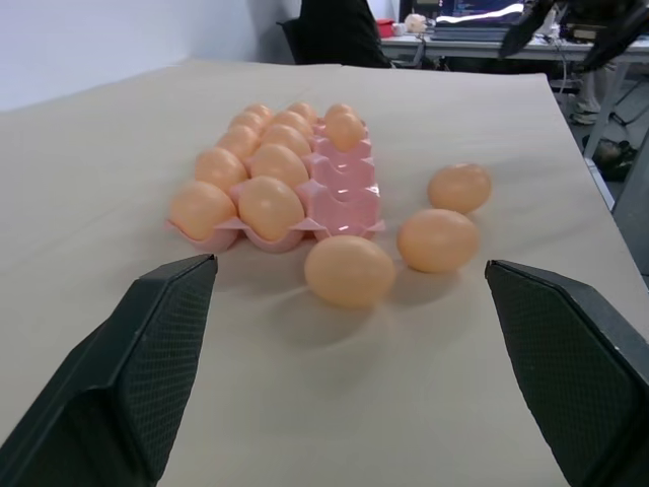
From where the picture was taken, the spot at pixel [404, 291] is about 23.7 centimeters away.
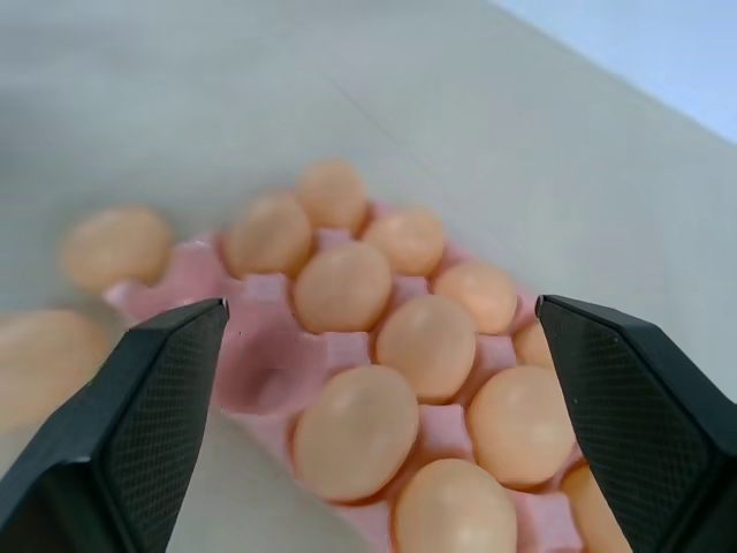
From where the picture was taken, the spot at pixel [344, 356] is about 18.5 centimeters away.
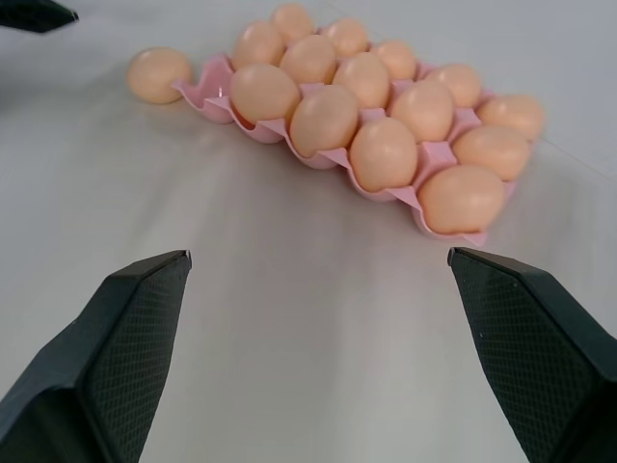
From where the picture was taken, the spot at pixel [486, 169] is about 21.3 centimeters away.
